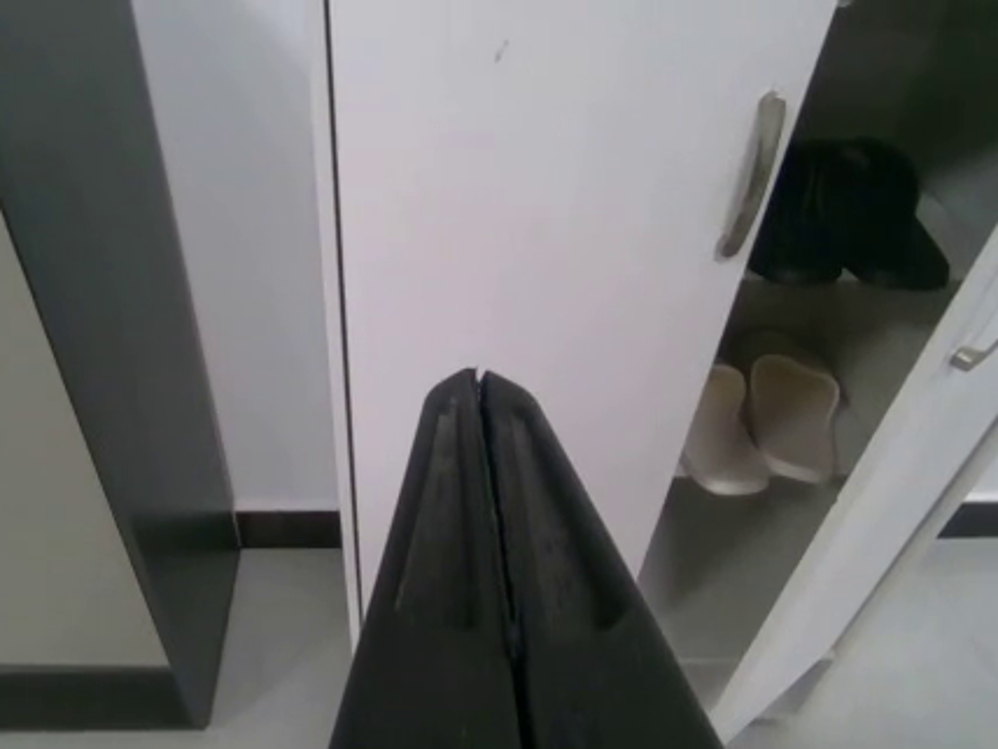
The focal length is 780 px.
Does the white slipper seen at (789, 381) surpass 4 centimeters in width? Reply YES or NO.

YES

Tell me how far into the scene the handle seen at (770, 106) sits, measured from the camera.

38.8 centimeters

Depth estimate for the white slipper seen at (789, 381), please.

75.3 centimeters

